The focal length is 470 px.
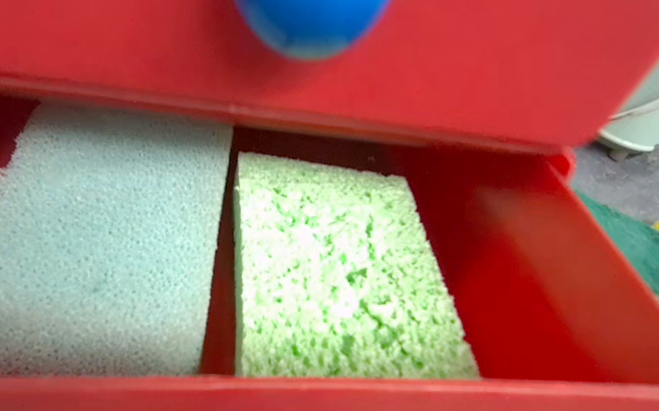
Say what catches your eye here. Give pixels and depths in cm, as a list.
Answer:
- bright green sponge [339,272]: 14.6 cm
- pale blue-green sponge [89,241]: 12.2 cm

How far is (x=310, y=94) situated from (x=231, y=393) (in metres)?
0.073

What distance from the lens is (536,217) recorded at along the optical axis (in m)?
0.160

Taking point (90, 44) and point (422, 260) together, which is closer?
point (90, 44)

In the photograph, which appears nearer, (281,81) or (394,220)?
(281,81)

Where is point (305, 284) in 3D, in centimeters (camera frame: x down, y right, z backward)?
(2.2, -0.8, -14.0)

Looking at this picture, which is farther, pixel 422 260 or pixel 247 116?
pixel 422 260

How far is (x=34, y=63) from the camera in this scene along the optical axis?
0.101 metres

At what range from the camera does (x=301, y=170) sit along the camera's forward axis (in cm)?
17.3

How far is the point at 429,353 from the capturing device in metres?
0.136

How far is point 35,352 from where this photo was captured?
0.108 meters

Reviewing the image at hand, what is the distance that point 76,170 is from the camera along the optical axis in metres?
0.137

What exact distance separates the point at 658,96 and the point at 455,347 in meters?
0.425

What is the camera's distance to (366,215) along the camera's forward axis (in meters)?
0.166

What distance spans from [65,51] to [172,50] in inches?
0.91

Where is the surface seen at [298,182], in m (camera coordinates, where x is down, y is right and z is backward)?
(-0.007, -0.012, -0.168)

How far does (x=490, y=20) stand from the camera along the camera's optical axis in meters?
0.115
